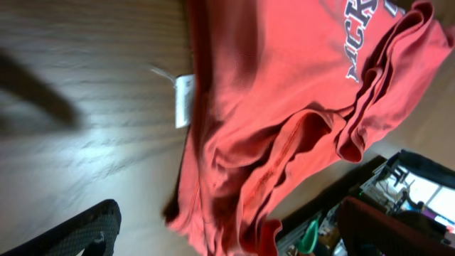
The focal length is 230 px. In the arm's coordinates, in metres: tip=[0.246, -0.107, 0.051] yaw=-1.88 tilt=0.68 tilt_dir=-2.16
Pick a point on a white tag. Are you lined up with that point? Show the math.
White tag: at (183, 99)
Going straight down, the gripper lands at: (162, 136)
Error right in the picture ≈ 0.016 m
Error up in the picture ≈ 0.020 m
Picture right, in the arm's axes = (cos(yaw), sin(yaw)) = (cos(-1.88), sin(-1.88)) = (-0.304, -0.953)
Picture up, in the arm's axes = (-sin(yaw), cos(yaw)) = (0.953, -0.304)
Move = error right × picture right + error up × picture up = 0.016 × (-0.304, -0.953) + 0.020 × (0.953, -0.304) = (0.014, -0.021) m
New position = tip + move = (0.246, -0.107) + (0.014, -0.021) = (0.260, -0.128) m
Length of the move = √(0.014² + (-0.021)²) = 0.025 m
Lined up (within 0.02 m)? 0.025 ≥ 0.02, so no
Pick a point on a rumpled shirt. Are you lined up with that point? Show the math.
Rumpled shirt: at (285, 107)
Going straight down, the gripper lands at: (162, 136)
Error right in the picture ≈ 0.084 m
Error up in the picture ≈ 0.000 m
Picture right, in the arm's axes = (cos(yaw), sin(yaw)) = (cos(-1.88), sin(-1.88)) = (-0.304, -0.953)
Picture up, in the arm's axes = (-sin(yaw), cos(yaw)) = (0.953, -0.304)
Move = error right × picture right + error up × picture up = 0.084 × (-0.304, -0.953) + 0.000 × (0.953, -0.304) = (-0.026, -0.080) m
New position = tip + move = (0.246, -0.107) + (-0.026, -0.080) = (0.220, -0.187) m
Length of the move = √((-0.026)² + (-0.080)²) = 0.084 m
Lined up (within 0.02 m)? 0.084 ≥ 0.02, so no
